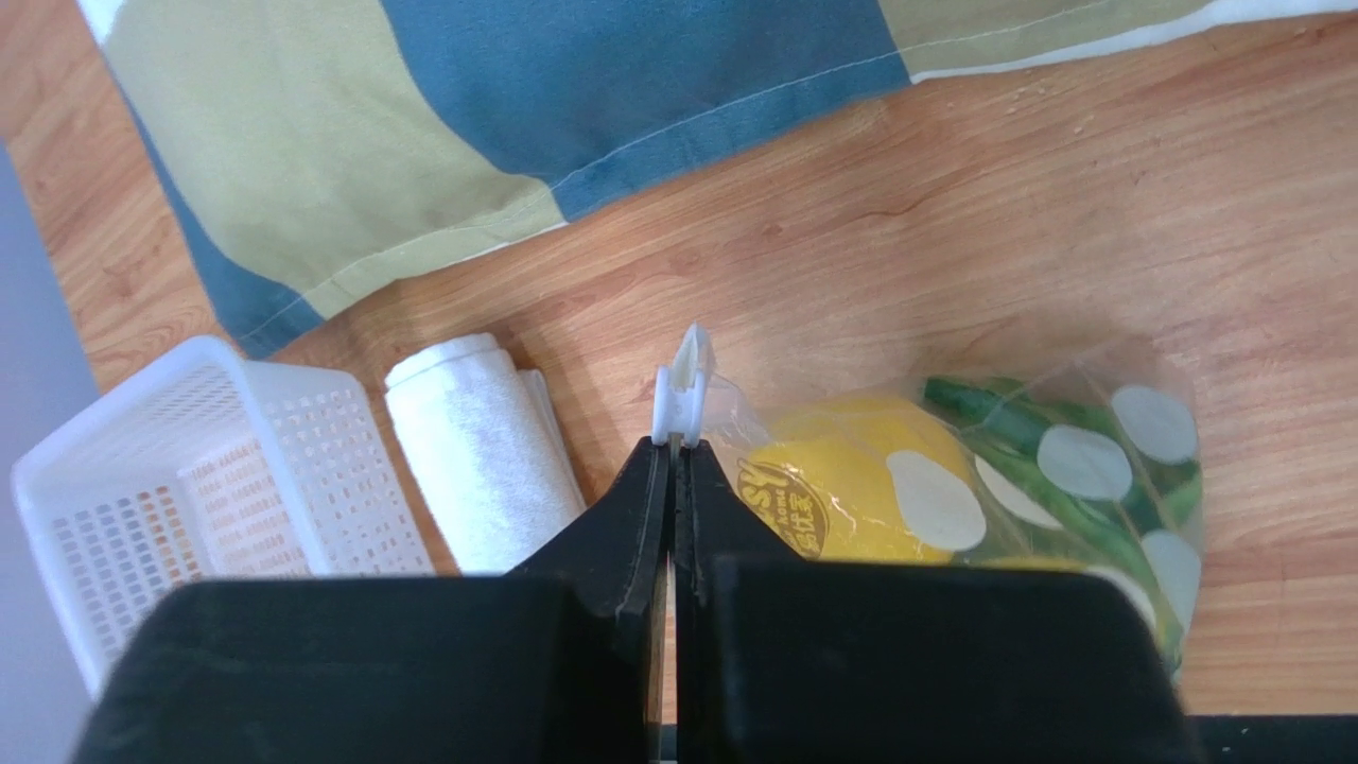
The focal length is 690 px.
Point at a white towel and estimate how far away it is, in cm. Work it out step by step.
Location: (479, 433)
Endpoints: (417, 481), (555, 420)
Span in pixels = sqrt((555 - 417)**2 + (481 - 420)**2) = 151 px
Real span ~ 8.5 cm
Distance = focal length * real span / span in pixels = 690 * 8.5 / 151 = 38.8 cm
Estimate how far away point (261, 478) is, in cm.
55.9
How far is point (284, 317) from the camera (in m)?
0.425
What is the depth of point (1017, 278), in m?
0.293
